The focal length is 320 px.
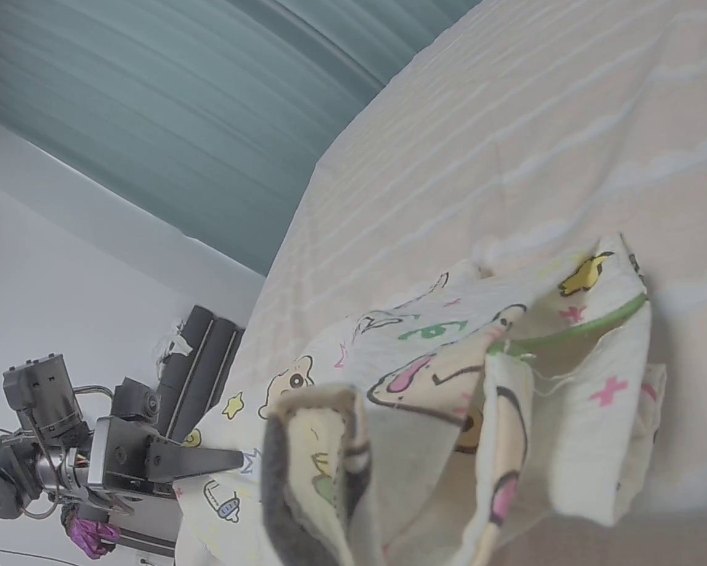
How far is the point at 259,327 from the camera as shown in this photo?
2.160 ft

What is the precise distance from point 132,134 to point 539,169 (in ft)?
7.432

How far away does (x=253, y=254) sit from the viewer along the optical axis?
7.760ft

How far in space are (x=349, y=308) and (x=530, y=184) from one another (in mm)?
213

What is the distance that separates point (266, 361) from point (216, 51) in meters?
1.588

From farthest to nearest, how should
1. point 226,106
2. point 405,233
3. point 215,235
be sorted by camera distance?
point 215,235, point 226,106, point 405,233

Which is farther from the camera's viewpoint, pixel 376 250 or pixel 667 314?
pixel 376 250

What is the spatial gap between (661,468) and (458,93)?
1.699 ft

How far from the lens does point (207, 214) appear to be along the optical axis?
2117 millimetres

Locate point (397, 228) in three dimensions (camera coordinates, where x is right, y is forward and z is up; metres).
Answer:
(0.048, 0.350, 0.060)

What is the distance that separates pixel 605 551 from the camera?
6.7cm

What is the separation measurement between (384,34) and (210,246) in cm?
182.8

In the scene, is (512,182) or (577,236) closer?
(577,236)

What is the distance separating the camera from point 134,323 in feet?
6.261

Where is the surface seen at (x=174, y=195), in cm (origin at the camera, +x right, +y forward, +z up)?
(-120.6, 200.9, 61.1)

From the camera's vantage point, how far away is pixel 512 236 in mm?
199

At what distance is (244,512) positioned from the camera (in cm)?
16.6

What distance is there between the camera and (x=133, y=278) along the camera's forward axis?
1.954 metres

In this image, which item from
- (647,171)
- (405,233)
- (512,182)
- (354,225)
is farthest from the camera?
(354,225)

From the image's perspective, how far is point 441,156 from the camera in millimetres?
365

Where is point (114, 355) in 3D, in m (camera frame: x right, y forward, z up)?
(-1.568, 1.778, -0.420)

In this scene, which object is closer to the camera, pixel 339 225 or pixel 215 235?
pixel 339 225

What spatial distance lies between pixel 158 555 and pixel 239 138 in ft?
8.360
